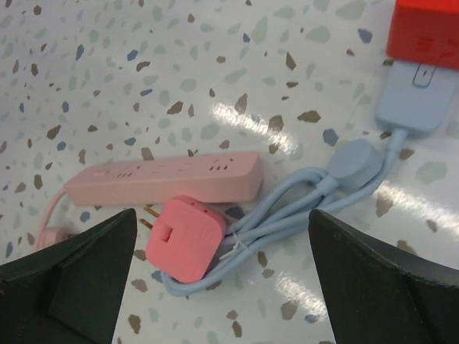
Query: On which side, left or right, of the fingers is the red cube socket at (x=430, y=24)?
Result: right
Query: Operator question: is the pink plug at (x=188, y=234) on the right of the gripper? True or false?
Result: false
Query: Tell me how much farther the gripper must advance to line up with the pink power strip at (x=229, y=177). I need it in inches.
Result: around 3.0 in
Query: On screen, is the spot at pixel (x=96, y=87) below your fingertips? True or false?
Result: false
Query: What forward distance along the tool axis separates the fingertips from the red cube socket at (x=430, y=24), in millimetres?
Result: around 101 mm
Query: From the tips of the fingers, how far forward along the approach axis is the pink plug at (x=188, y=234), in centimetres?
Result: around 4.6 cm
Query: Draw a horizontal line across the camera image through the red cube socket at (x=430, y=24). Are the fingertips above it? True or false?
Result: false
